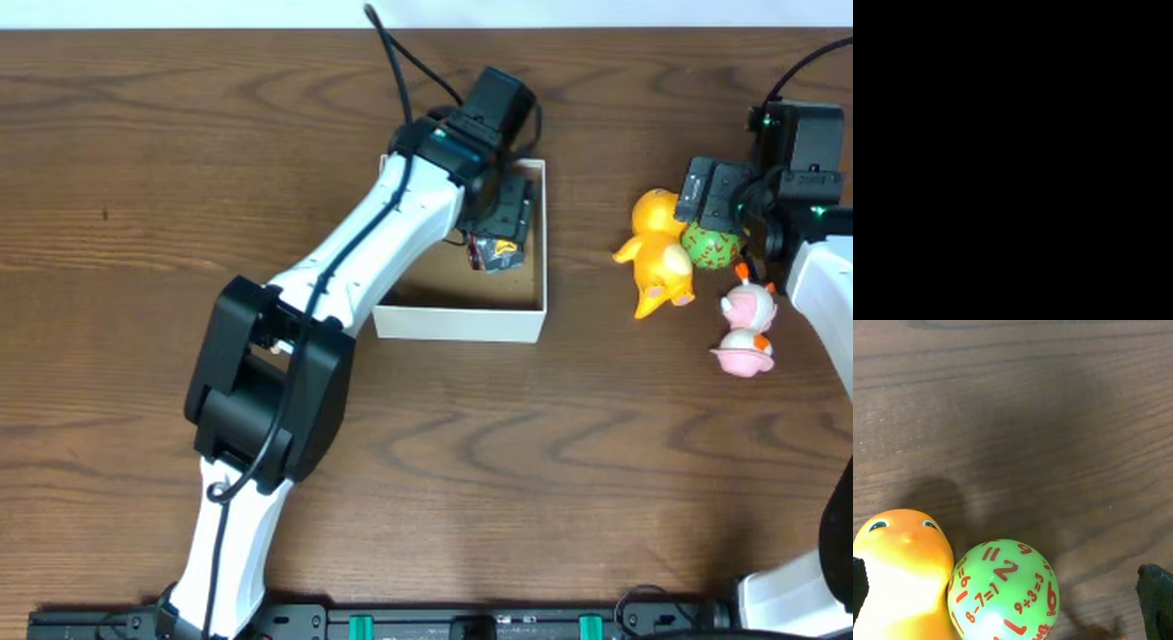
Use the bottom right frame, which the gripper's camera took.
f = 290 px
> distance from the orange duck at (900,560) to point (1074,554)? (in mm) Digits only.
124
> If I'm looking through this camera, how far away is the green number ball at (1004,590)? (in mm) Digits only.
146
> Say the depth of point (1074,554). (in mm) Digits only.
215
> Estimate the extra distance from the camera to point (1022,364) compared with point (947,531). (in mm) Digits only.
37
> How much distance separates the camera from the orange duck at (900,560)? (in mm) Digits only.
148
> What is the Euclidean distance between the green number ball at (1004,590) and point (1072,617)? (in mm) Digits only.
85
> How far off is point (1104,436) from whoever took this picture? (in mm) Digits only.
238
